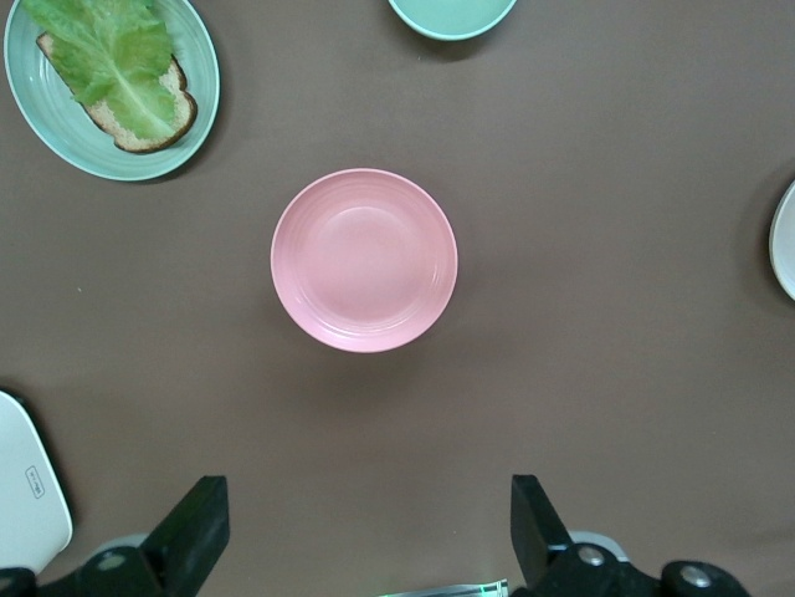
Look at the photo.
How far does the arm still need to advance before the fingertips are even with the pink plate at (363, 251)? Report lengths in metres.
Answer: 0.38 m
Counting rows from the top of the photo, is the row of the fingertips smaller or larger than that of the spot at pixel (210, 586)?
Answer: smaller
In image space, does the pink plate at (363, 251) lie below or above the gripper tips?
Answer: above
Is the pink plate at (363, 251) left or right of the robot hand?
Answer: left
